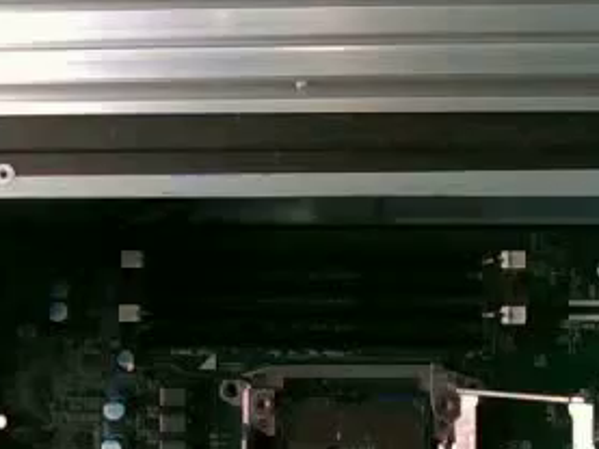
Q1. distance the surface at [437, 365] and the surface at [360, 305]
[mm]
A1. Approximately 38 millimeters.

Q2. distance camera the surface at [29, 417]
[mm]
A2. Approximately 334 millimeters.

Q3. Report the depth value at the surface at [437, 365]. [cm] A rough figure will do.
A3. Approximately 33 centimeters.

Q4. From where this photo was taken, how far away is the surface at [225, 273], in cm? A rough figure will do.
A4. Approximately 34 centimeters.

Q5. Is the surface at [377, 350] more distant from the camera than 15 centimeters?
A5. Yes.

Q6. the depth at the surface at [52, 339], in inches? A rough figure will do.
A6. Approximately 13 inches.

